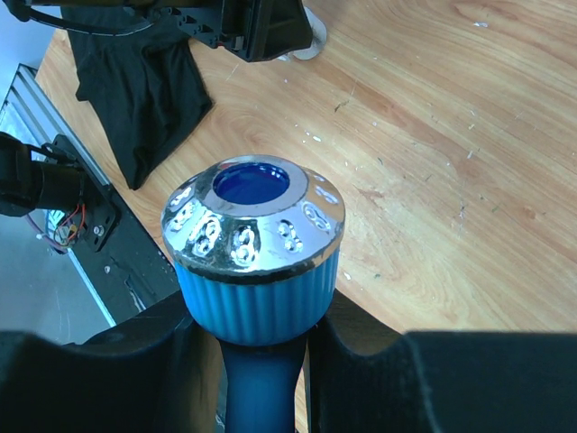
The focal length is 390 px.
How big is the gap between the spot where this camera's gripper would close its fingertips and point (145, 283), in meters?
0.354

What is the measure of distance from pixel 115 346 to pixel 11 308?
716 mm

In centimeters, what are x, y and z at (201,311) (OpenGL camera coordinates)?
(-1.8, -2.0, -8.0)

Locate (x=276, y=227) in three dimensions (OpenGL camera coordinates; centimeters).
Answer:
(-0.2, -0.2, -7.1)

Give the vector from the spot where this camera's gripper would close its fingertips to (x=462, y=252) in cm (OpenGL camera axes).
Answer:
(13.7, -0.7, -13.7)

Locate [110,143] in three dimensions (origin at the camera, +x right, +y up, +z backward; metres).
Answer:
(-0.233, 0.095, -0.500)

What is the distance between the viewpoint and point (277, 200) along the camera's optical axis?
75 mm

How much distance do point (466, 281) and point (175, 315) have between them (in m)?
0.251

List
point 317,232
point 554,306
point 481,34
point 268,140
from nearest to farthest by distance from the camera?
point 317,232, point 554,306, point 481,34, point 268,140

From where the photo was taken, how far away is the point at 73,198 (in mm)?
509

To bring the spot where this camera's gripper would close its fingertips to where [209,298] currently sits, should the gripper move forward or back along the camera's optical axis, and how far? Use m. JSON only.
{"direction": "back", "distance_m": 0.074}

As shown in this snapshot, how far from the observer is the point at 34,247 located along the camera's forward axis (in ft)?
1.954

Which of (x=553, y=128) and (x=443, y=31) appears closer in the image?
(x=553, y=128)

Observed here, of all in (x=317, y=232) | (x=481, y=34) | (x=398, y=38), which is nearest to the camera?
(x=317, y=232)

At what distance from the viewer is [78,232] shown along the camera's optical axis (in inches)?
20.56

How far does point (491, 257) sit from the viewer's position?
276 millimetres

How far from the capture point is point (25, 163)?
450 mm

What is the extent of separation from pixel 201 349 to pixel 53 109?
648 mm

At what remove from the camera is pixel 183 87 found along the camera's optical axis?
0.439 metres

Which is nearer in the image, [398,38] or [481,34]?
[481,34]

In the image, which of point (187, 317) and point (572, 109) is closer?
point (187, 317)

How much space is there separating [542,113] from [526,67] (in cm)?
3.5

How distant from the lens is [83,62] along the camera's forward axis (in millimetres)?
518

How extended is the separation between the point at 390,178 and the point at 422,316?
11.0 centimetres

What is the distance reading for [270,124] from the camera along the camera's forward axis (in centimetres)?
38.1

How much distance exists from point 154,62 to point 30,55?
15.06 inches

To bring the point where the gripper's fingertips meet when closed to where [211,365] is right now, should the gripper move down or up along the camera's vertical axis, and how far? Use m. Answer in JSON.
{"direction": "down", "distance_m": 0.021}
